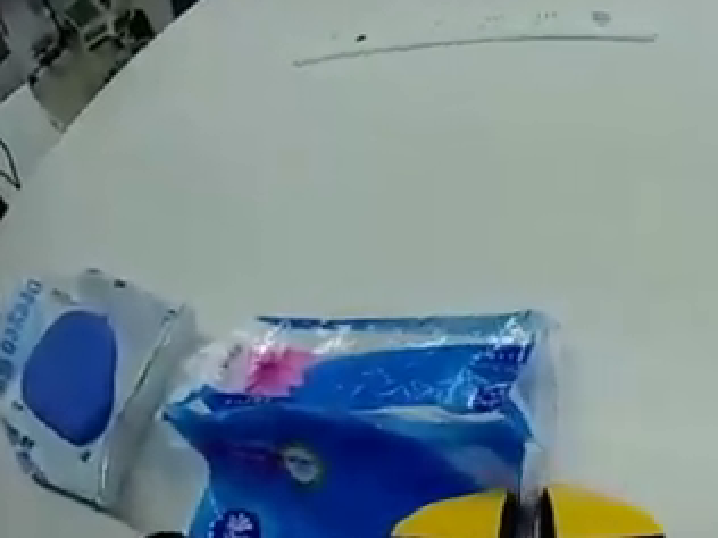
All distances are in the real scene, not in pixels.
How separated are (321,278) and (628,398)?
6.60 inches

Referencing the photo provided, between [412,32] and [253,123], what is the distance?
0.170 metres

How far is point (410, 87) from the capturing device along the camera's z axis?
1.169ft

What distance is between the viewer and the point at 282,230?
0.302 metres

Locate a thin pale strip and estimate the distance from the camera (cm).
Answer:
(469, 35), 38.4 cm

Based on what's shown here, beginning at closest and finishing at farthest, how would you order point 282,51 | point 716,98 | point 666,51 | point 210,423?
point 210,423 → point 716,98 → point 666,51 → point 282,51

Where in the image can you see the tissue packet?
(364,436)

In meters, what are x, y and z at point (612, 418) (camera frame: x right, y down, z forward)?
(0.096, 0.060, 0.162)

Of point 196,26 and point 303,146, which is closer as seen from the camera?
point 303,146

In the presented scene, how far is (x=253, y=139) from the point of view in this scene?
1.280 feet

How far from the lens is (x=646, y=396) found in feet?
0.529

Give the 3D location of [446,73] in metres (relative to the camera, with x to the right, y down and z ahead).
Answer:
(0.061, -0.153, 0.353)

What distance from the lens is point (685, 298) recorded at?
0.177 meters

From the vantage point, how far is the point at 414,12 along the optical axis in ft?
1.491

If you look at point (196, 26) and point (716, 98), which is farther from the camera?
point (196, 26)

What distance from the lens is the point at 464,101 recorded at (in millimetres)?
321

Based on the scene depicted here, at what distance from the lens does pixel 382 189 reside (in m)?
0.291

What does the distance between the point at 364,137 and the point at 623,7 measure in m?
0.272

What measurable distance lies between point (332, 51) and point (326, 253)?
273 mm

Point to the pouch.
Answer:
[71, 368]
